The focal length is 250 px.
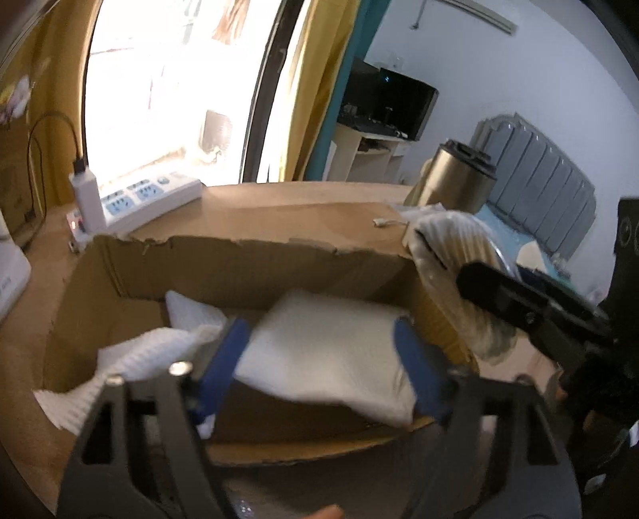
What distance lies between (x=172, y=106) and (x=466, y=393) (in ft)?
6.107

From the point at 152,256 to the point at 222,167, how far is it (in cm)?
175.7

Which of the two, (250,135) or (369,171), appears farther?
(369,171)

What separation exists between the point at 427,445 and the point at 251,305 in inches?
7.47

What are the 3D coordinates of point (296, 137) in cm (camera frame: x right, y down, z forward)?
(-7.6, -43.9, 81.2)

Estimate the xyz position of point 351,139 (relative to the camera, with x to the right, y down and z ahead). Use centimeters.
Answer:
(16.2, -56.7, 107.3)

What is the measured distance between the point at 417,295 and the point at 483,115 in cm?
205.9

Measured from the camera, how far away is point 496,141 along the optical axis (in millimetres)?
1397

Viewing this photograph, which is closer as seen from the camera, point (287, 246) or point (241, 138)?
point (287, 246)

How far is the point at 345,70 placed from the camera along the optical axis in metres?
0.764

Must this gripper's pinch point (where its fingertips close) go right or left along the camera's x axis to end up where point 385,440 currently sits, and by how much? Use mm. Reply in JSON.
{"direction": "right", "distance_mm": 31}

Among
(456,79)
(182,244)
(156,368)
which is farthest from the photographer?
(456,79)

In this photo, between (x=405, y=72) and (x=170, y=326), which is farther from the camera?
(x=405, y=72)

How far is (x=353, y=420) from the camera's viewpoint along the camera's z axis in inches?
5.92

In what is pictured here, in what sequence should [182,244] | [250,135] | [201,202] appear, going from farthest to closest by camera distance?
[250,135] → [201,202] → [182,244]

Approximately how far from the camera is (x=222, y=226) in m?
0.276

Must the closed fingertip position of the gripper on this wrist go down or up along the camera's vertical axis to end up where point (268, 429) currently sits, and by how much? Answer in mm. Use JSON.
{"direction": "down", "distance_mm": 78}

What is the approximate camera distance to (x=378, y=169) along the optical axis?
148.5 cm

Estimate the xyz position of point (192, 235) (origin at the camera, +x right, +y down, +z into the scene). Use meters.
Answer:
(-0.081, -0.015, 0.144)

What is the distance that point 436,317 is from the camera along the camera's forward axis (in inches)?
6.76

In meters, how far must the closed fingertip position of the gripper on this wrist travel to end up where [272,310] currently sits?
0.079

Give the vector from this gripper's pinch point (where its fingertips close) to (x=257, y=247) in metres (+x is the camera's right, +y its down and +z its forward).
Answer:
(-0.040, -0.042, 0.030)

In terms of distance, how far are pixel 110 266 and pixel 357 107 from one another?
5.622ft

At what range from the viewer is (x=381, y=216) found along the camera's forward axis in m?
0.393

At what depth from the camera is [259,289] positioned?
7.23 inches

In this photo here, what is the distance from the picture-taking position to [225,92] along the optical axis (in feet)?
3.812

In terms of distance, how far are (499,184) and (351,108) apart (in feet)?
4.409
